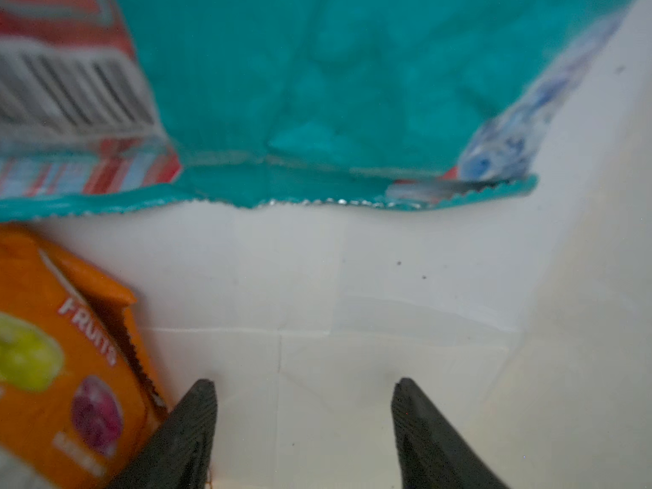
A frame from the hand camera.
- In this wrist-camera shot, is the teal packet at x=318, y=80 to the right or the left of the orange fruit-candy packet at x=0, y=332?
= right
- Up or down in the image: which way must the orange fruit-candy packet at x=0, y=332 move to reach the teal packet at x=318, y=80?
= up
